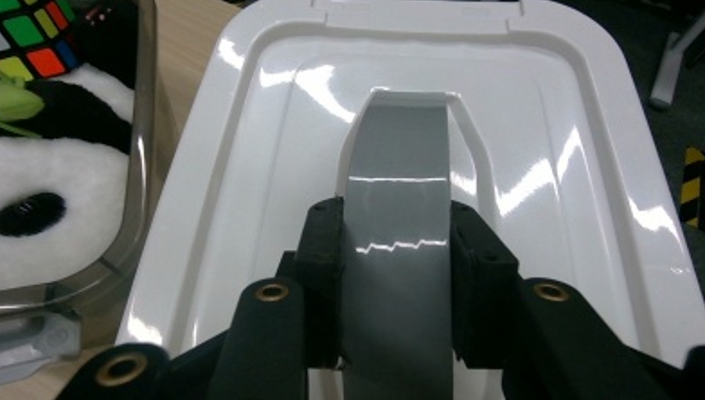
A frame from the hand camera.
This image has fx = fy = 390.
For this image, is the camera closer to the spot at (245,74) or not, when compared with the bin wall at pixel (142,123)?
Yep

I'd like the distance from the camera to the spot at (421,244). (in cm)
Approx. 8.7 cm

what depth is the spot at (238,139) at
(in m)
Approx. 0.169 m

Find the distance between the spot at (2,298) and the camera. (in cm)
Approx. 15.4 cm

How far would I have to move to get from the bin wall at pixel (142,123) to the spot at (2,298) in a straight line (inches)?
Approx. 3.9 in

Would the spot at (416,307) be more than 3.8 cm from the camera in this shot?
Yep

